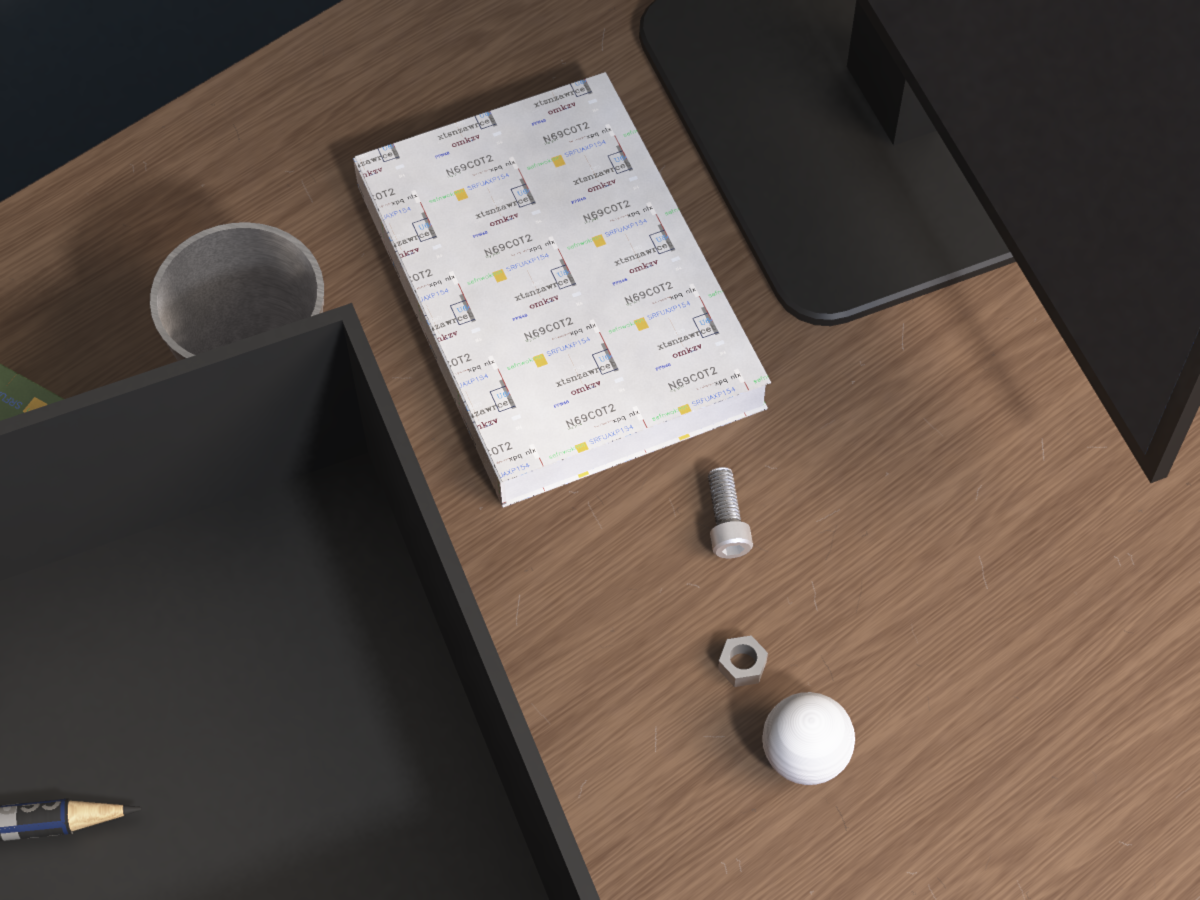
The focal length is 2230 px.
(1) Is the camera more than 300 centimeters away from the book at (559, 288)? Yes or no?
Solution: no
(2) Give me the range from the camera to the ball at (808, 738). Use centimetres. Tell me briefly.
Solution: Approximately 94.7 centimeters.
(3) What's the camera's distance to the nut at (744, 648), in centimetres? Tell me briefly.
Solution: It's about 100.3 centimeters away.
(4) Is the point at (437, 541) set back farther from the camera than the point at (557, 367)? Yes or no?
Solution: no
